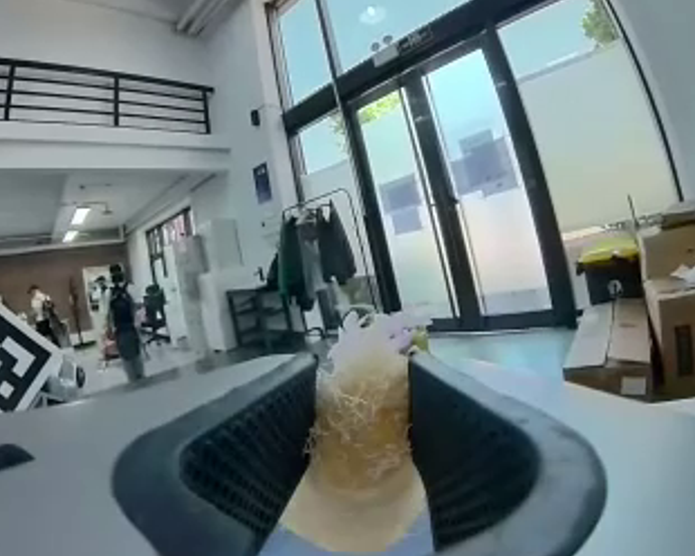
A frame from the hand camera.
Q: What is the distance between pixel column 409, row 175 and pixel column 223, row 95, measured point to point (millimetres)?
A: Estimated: 2898 millimetres.
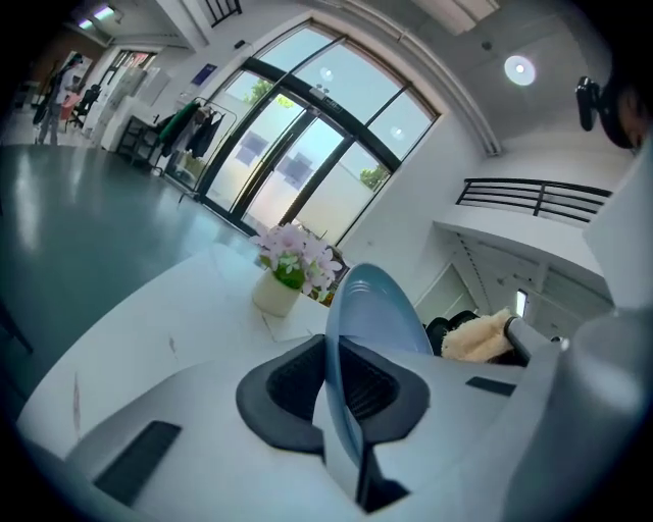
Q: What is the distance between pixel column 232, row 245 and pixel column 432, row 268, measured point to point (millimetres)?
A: Estimated: 3638 millimetres.
